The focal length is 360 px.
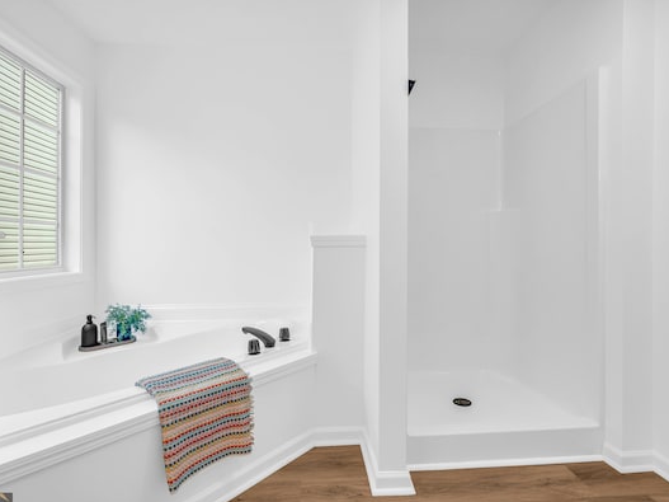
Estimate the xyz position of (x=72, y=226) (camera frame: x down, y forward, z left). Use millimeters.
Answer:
(-160, 2425, 1730)

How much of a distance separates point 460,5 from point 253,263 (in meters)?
2.11

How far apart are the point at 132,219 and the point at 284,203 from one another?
1068 mm

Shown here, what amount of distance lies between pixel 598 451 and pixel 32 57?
368 cm

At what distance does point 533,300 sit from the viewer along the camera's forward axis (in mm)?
2391

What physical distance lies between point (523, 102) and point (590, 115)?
0.72 m

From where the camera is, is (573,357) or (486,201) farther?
(486,201)

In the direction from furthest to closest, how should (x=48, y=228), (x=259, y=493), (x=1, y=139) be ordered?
1. (x=48, y=228)
2. (x=1, y=139)
3. (x=259, y=493)

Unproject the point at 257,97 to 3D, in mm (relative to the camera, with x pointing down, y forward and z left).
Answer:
(-1103, 2611, 555)

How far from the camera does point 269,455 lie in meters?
1.74

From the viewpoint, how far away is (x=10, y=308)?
1.92 meters

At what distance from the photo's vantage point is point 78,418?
1.24 m

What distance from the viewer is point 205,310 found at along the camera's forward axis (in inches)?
102

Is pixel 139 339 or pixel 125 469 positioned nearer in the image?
pixel 125 469

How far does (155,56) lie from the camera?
2.55 m

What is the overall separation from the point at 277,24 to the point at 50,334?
2.35 meters

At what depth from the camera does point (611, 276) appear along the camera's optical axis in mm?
1771

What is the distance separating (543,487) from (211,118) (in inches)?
112

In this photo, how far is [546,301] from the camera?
227 cm

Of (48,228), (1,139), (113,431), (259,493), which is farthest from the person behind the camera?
(48,228)

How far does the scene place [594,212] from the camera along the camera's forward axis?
187 centimetres

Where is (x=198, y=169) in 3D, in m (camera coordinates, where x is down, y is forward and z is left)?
(-0.58, 2.59, 0.96)

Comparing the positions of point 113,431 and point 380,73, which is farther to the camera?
point 380,73
